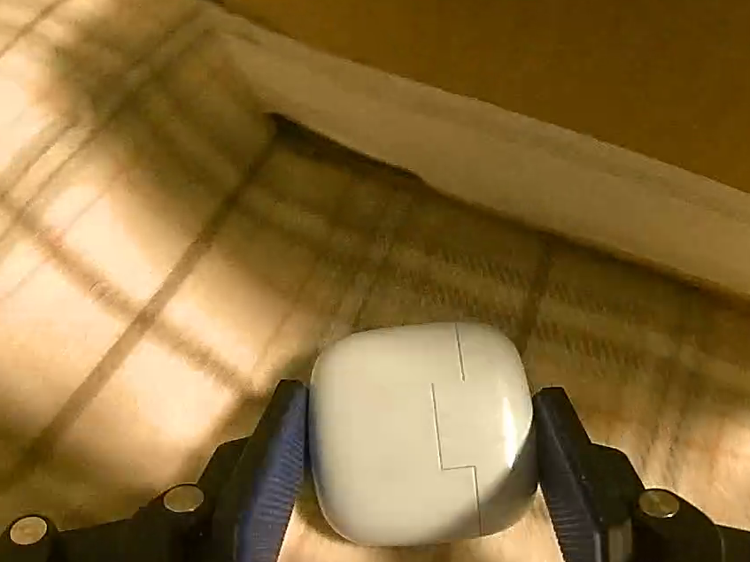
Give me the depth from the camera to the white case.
10 centimeters
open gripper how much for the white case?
4 centimeters
